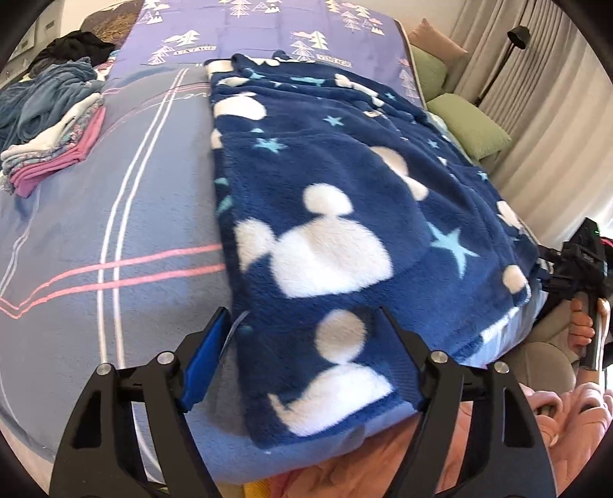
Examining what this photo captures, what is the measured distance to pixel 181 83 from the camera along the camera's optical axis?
30.6 centimetres

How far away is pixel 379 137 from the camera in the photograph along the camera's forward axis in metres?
0.223

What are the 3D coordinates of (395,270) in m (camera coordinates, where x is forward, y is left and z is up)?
(0.119, -0.049, -0.011)

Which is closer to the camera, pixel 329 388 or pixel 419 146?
pixel 329 388

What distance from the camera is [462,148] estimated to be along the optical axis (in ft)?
3.009

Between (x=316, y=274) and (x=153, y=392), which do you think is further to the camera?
(x=316, y=274)

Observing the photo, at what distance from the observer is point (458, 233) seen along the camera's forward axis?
155 millimetres

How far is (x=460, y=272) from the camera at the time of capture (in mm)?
134

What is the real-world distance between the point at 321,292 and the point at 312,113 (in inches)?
8.68

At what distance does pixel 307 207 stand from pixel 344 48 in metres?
1.157

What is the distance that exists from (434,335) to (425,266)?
41 mm

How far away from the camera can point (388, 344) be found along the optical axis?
0.304 feet

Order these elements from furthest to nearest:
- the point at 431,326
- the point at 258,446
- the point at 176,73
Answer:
the point at 176,73, the point at 431,326, the point at 258,446

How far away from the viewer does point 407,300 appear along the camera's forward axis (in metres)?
0.115

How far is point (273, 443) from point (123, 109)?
1.854 feet

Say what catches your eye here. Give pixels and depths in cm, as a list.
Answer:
- bed (115, 238): 12.2 cm
- navy fleece garment (345, 215): 12.9 cm

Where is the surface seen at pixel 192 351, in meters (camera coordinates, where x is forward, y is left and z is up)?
(0.075, 0.041, -0.038)

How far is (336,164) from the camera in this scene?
0.521 ft
